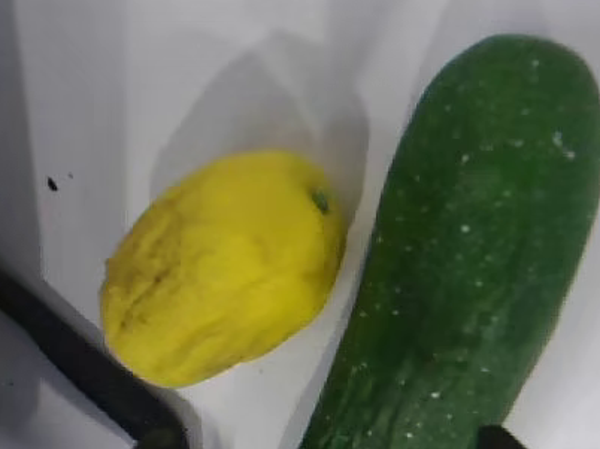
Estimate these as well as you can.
Operator: I need the width of the lemon. Answer in cm. Return JSON.
Robot: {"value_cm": 5.3}
Operator: Longest visible extent of the lemon? Answer in cm. Return JSON.
Robot: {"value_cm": 8.1}
Operator: Camera-to-cucumber range? Answer in cm. Return JSON.
Robot: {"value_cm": 16.3}
Operator: camera to the lemon distance pls
Answer in cm. Return JSON.
Robot: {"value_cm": 19.5}
